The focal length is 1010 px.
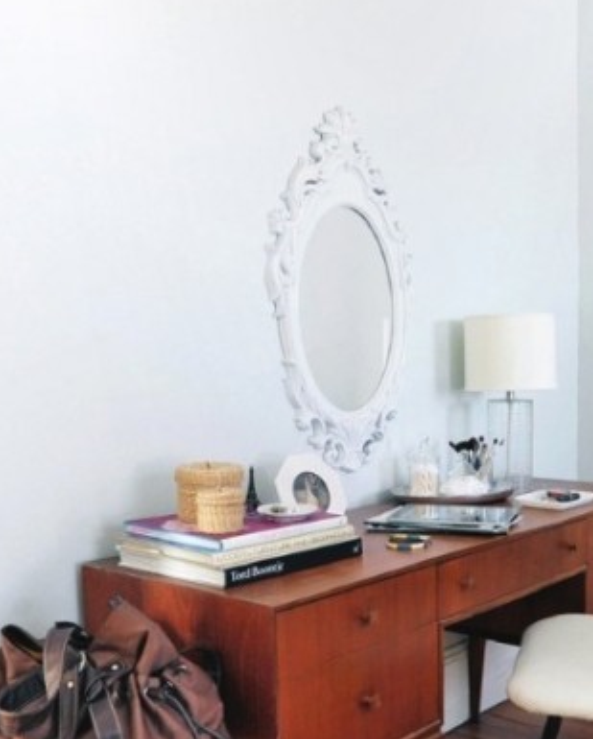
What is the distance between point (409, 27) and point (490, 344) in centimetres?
80

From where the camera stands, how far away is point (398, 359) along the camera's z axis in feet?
8.30

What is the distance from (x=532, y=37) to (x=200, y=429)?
5.62ft

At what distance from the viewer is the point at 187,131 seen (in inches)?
80.7

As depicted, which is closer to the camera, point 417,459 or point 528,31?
point 417,459

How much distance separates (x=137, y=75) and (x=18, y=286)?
484 mm

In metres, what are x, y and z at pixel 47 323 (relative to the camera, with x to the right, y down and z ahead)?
(-0.43, -0.08, 1.81)

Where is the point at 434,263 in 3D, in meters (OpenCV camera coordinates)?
(0.36, -0.27, 2.67)

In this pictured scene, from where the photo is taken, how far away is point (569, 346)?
320 cm

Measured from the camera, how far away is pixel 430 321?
8.73 ft

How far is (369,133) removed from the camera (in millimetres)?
2463

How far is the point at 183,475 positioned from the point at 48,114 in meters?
0.66

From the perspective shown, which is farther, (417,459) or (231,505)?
(417,459)

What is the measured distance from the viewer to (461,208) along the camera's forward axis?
9.06ft

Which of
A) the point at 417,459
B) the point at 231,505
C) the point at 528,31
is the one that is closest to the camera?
the point at 231,505

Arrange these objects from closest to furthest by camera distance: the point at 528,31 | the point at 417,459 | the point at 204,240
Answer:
the point at 204,240 → the point at 417,459 → the point at 528,31

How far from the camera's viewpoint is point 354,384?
241cm

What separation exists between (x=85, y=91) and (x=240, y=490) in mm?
762

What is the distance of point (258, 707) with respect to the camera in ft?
4.96

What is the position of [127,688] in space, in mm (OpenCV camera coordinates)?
(-240, 451, 1408)

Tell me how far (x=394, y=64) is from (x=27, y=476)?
4.57ft

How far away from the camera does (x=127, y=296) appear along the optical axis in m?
1.93
